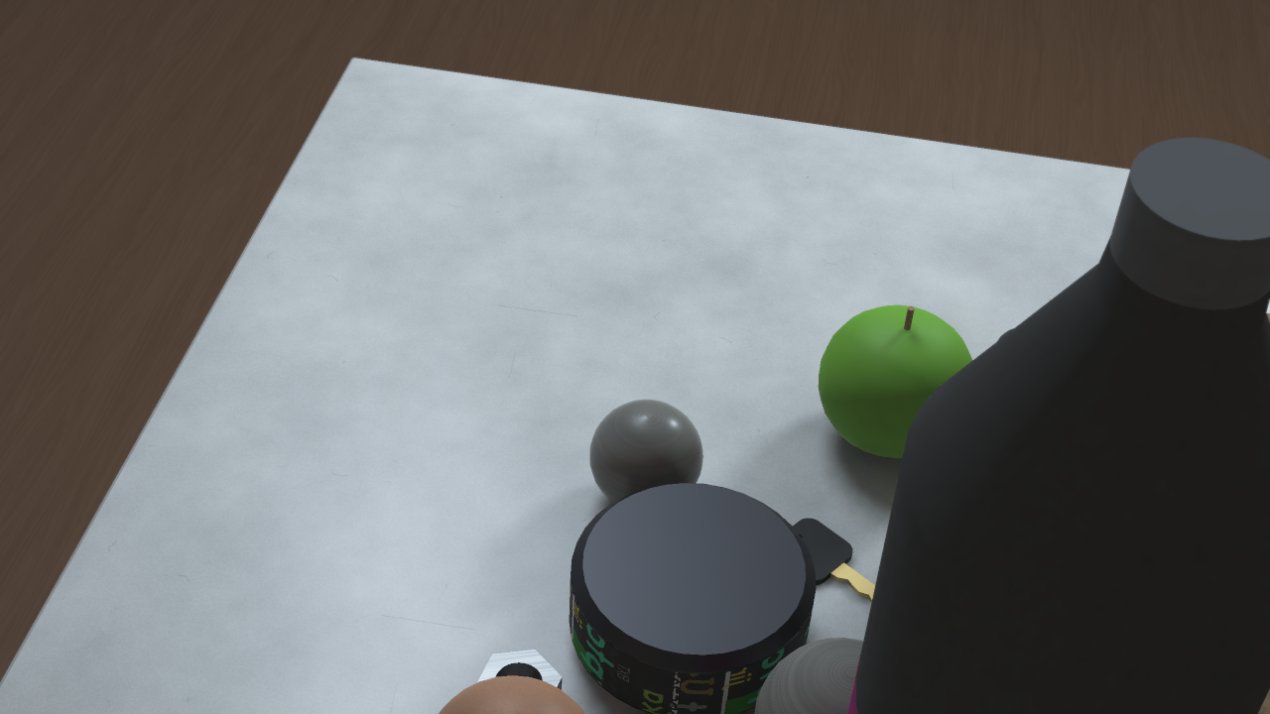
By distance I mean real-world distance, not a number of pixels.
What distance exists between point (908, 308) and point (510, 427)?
0.164m

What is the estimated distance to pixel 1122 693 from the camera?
340 millimetres

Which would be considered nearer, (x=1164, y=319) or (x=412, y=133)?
(x=1164, y=319)

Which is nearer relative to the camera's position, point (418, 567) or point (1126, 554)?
point (1126, 554)

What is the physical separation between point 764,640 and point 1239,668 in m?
0.252

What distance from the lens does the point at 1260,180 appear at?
313 mm

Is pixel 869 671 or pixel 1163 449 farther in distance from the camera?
pixel 869 671

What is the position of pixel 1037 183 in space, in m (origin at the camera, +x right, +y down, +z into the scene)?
(0.191, -0.082, 0.831)

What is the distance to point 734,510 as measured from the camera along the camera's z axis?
0.621 m

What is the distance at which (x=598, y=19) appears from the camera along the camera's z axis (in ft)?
6.721

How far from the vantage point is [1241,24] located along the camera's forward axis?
6.899 ft

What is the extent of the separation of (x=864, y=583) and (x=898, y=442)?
0.058 m

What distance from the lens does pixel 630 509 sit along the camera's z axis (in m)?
0.619

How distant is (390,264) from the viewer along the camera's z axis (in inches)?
30.18

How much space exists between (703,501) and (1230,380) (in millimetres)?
320

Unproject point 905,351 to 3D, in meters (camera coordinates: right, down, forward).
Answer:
(0.102, -0.002, 0.658)

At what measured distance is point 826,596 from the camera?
0.639 meters

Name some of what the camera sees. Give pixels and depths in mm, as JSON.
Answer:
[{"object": "can", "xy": [689, 598], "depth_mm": 591}]
